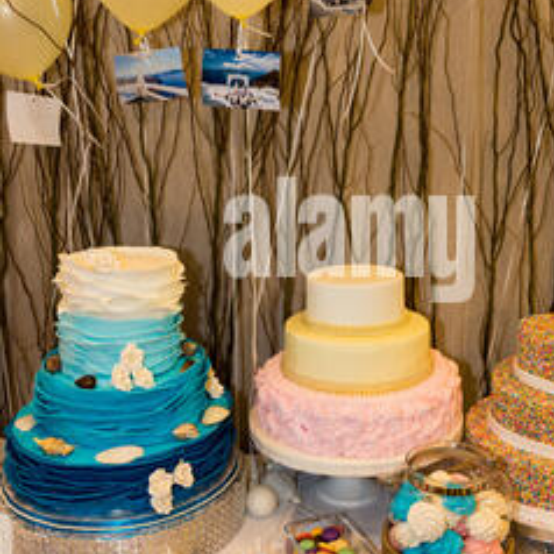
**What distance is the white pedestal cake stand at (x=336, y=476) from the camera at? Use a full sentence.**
The z-distance from the camera to the white pedestal cake stand at (x=336, y=476) is 1.61 m.

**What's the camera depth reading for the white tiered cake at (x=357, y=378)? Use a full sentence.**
The white tiered cake at (x=357, y=378) lies at roughly 1.59 m from the camera.

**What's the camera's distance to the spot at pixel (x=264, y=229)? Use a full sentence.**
From where the picture was taken, the spot at pixel (x=264, y=229) is about 1.94 m away.

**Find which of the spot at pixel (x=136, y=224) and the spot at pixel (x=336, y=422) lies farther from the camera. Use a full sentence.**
For the spot at pixel (x=136, y=224) versus the spot at pixel (x=336, y=422), the deeper object is the spot at pixel (x=136, y=224).

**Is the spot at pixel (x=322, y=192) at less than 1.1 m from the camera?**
no

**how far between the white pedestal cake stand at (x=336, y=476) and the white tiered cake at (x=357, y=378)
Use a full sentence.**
The Euclidean distance from the white pedestal cake stand at (x=336, y=476) to the white tiered cake at (x=357, y=378) measures 0.17 m.

